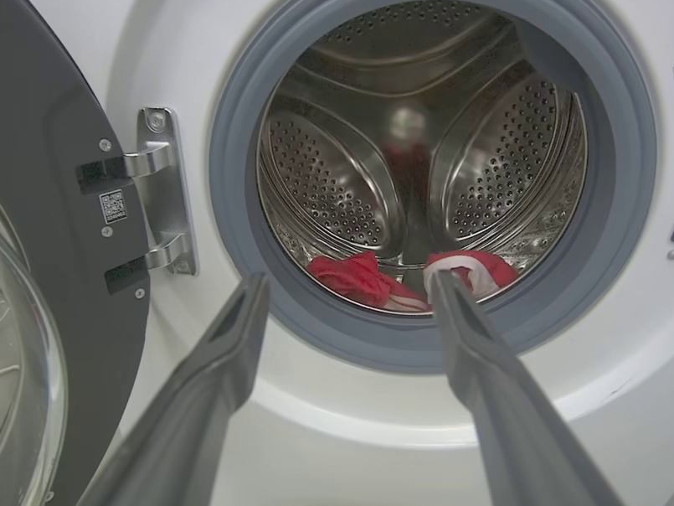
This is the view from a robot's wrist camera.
In the real scene, the surface at (648, 105) and the surface at (571, 284) are separated by 14.7cm, point to point.
Between the surface at (234, 175) and the surface at (615, 475), the distance is 48.1cm.
distance from the surface at (312, 141) to the surface at (631, 348) is roughly 53.8cm
By my estimate, the surface at (434, 68) is 62.6cm from the camera.
Relative to the surface at (648, 105), the surface at (312, 141) is further back by 43.2cm.
In this image, the surface at (615, 475) is behind the surface at (234, 175) by roughly 6.8cm.
From the viewpoint of this photo, the surface at (631, 348) is 35.4cm away.
